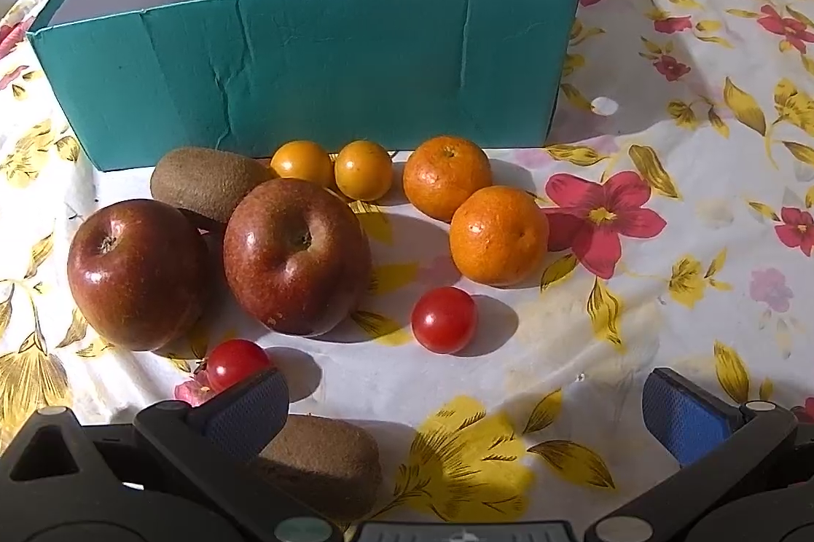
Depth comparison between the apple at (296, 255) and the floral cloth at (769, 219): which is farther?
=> The floral cloth
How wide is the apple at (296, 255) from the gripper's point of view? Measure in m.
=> About 0.065 m
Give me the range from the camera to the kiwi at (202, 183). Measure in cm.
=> About 24.1 cm
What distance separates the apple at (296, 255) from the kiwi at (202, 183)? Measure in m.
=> About 0.073 m
